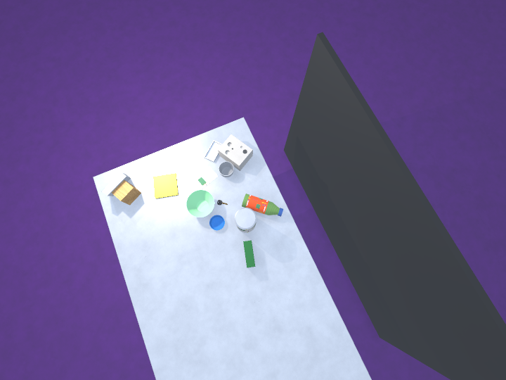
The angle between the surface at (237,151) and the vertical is 89°.
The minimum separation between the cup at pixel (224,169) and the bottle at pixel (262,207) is 9.1 cm.
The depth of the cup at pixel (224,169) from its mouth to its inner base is 3.7 cm.
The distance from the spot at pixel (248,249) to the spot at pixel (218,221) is 15.6 cm.
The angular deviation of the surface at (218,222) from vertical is 90°.
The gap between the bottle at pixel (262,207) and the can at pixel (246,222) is 1.1 cm.
